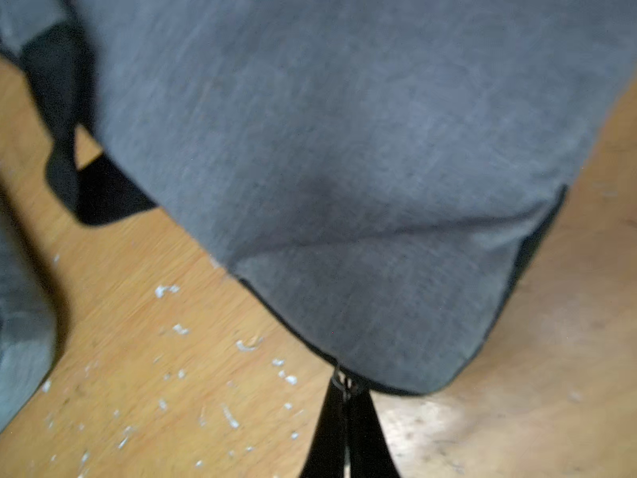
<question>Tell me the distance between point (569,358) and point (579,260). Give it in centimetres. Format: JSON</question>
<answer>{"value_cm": 3.7}</answer>
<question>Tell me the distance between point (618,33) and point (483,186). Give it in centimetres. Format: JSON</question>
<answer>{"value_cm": 6.9}</answer>
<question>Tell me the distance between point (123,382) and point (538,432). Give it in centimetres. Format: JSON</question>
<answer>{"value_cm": 22.5}</answer>
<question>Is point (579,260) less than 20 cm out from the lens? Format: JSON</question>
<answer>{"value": true}</answer>
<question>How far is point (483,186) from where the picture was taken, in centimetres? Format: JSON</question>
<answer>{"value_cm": 10.2}</answer>
